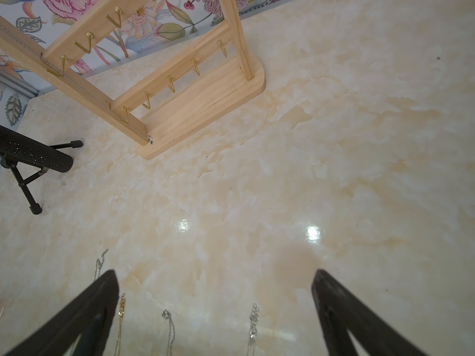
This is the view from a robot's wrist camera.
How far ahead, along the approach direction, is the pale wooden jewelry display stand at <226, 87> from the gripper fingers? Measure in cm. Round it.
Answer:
28
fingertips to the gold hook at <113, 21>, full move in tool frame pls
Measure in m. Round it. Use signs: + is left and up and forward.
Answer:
[0.11, 0.12, 0.18]
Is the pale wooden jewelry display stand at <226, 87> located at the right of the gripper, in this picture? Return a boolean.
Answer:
true
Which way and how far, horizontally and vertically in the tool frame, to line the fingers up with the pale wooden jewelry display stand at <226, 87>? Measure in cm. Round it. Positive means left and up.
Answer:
[-2, 6]
